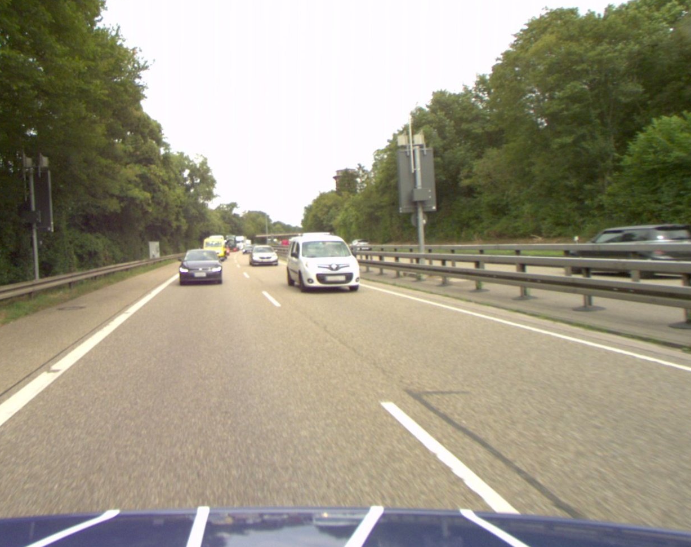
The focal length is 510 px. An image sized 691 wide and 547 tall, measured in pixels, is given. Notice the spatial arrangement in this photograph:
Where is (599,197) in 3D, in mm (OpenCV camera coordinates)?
(15650, -5139, 39537)

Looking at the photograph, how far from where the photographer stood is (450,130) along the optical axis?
55213 mm

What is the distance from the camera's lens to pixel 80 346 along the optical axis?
26.4ft

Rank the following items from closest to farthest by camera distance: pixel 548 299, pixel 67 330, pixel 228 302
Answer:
pixel 67 330
pixel 548 299
pixel 228 302

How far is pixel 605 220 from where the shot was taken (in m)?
39.5

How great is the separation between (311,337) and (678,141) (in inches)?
1159

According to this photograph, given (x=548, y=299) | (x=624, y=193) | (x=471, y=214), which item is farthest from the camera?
(x=471, y=214)

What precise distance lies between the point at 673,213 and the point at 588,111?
8380 mm

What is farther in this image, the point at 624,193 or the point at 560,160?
the point at 560,160

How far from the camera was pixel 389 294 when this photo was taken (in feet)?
55.5

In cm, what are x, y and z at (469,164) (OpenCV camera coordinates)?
(1084, -1041, 5384)

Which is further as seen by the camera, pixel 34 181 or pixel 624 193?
pixel 624 193

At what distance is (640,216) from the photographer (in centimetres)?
3623

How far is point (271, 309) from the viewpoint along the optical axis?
1314 cm

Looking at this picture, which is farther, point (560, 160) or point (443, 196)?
point (443, 196)

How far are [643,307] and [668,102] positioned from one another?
39.9 meters

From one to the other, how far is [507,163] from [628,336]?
42986mm

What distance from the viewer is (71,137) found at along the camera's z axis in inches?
525

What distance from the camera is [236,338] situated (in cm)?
928

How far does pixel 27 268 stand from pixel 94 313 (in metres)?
8.39

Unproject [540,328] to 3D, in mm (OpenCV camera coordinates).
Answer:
(3278, 979, 10730)

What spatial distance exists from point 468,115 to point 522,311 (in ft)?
153

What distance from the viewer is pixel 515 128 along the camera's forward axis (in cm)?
4724
